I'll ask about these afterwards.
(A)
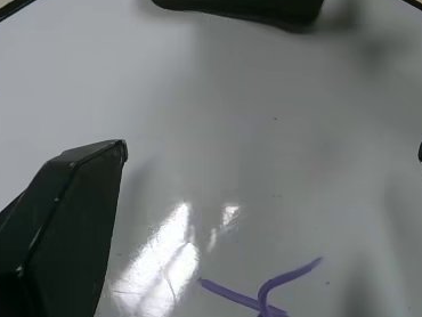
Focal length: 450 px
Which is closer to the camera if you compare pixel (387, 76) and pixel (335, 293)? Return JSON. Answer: {"value": "pixel (335, 293)"}
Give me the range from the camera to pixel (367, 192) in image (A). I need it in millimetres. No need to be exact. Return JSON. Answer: {"value_mm": 139}
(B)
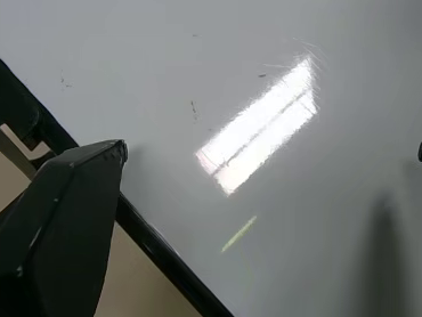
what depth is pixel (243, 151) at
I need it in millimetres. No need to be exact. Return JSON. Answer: {"value_mm": 116}
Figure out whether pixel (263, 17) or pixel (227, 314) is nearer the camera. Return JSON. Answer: {"value": "pixel (227, 314)"}
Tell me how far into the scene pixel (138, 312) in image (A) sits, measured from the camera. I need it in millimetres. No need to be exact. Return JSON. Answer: {"value_mm": 112}
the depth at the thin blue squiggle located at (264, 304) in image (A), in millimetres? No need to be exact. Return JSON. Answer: {"value_mm": 118}
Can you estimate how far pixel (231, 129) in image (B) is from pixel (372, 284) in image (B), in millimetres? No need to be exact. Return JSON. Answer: {"value_mm": 51}
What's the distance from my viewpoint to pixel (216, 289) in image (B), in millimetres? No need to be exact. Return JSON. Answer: {"value_mm": 104}
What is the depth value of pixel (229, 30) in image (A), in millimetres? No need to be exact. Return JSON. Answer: {"value_mm": 169}
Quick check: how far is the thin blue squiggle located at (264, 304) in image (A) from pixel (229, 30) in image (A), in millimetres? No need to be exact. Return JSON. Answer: {"value_mm": 100}
